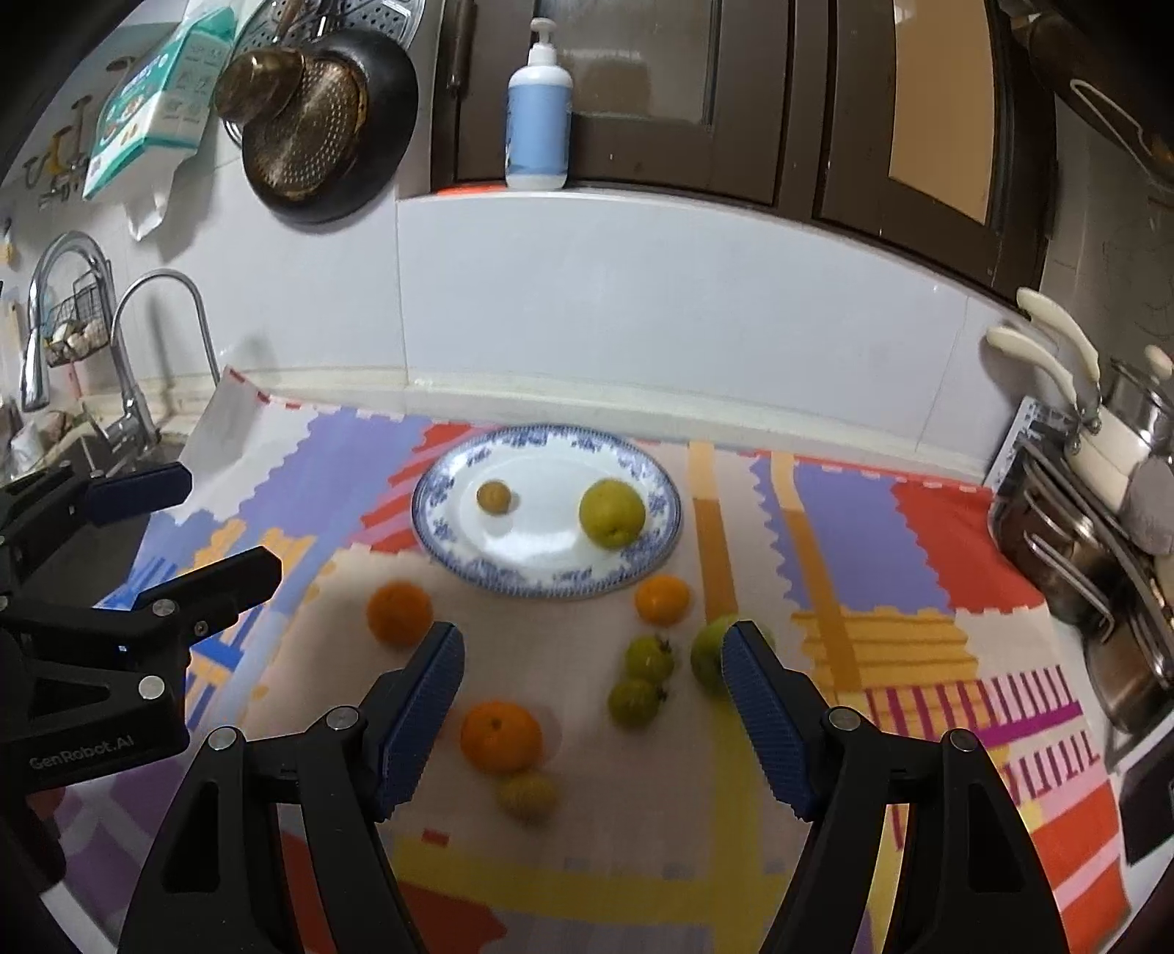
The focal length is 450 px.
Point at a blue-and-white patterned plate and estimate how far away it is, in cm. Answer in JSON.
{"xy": [434, 529], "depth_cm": 32.9}
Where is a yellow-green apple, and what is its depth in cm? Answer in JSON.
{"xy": [611, 512], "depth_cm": 31.7}
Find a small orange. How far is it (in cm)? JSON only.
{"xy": [662, 599], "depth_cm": 27.6}
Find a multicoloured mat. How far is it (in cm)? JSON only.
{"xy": [866, 529], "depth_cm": 38.3}
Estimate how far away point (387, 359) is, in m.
0.448
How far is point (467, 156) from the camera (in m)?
0.360
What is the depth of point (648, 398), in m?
0.444
